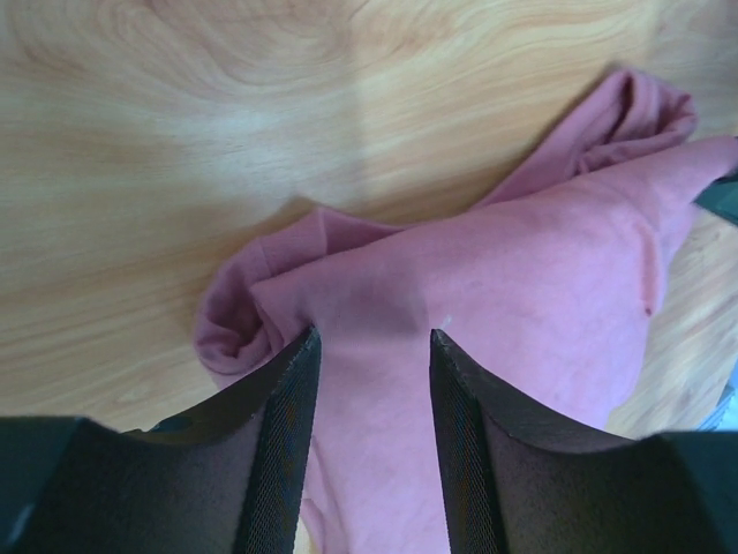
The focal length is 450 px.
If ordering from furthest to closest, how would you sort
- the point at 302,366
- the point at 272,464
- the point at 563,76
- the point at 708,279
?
the point at 708,279 → the point at 563,76 → the point at 302,366 → the point at 272,464

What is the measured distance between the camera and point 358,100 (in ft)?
0.46

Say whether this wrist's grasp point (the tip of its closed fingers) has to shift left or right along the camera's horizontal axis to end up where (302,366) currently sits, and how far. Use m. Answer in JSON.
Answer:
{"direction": "left", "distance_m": 0.018}

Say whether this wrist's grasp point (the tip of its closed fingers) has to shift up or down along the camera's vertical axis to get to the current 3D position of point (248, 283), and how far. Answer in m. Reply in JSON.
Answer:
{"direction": "up", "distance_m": 0.020}

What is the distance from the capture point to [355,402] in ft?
0.54

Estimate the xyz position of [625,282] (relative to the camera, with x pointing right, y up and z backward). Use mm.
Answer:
(120, -1, -215)

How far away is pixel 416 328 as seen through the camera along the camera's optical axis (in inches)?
6.23

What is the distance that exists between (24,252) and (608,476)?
0.416 feet

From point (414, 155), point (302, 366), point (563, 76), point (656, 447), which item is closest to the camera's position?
point (656, 447)

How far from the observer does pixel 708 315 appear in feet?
1.54

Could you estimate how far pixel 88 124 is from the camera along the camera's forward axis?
0.341ft

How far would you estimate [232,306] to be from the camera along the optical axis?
0.448ft

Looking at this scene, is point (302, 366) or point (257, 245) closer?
point (302, 366)

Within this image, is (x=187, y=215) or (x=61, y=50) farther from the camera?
(x=187, y=215)

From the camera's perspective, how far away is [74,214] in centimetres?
10.9

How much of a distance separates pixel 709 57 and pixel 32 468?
343 millimetres

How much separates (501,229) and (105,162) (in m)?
0.12

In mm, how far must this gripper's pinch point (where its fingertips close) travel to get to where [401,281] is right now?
22

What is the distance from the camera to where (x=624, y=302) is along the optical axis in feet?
0.75

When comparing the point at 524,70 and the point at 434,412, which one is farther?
the point at 524,70

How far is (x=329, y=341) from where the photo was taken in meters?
0.15

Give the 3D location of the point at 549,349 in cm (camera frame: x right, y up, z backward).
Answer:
(7.9, -3.1, -20.5)

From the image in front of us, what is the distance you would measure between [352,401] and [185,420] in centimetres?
9.2

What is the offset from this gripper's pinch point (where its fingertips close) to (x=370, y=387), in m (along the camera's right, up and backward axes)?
(-0.001, -0.018, -0.015)

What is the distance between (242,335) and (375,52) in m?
0.10

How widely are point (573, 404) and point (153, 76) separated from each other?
24.4 cm

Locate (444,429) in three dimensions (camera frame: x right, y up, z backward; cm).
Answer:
(1.7, -3.9, -11.6)
